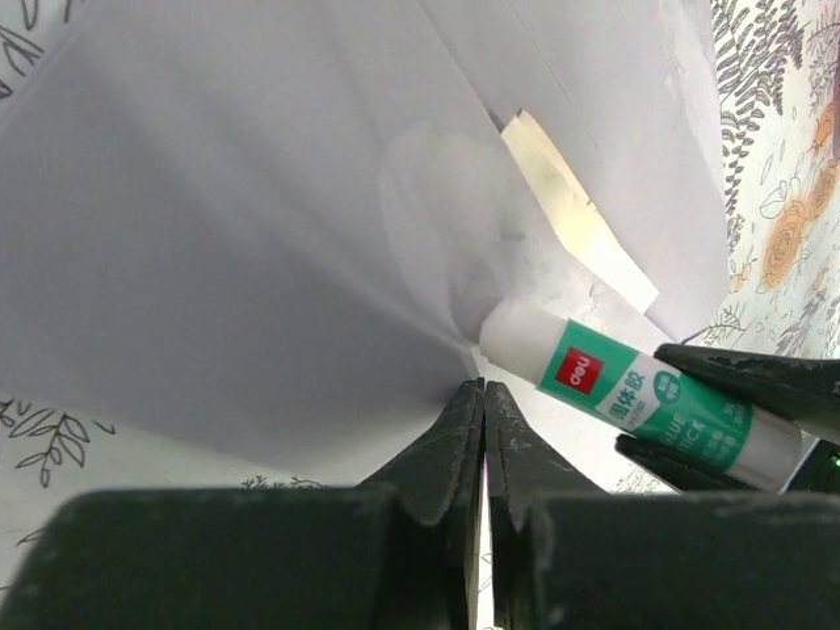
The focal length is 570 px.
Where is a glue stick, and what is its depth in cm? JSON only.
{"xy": [603, 377], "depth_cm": 13.3}
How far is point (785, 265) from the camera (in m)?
0.29
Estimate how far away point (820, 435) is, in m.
0.13
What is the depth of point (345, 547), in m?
0.03
